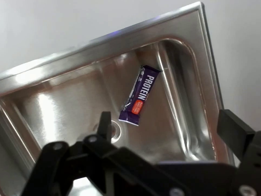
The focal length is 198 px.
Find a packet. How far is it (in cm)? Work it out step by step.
Position in the image: (140, 94)
Edges: (127, 122), (150, 67)
Size in pixels = √((150 − 127)² + (122 − 67)²) = 60 px
Actual size ≈ 13.5 cm
Depth = focal length × actual size / size in pixels = 198 × 13.5 / 60 = 44.5 cm
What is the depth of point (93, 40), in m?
0.31
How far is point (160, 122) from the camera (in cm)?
48.0
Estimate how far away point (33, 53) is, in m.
0.32
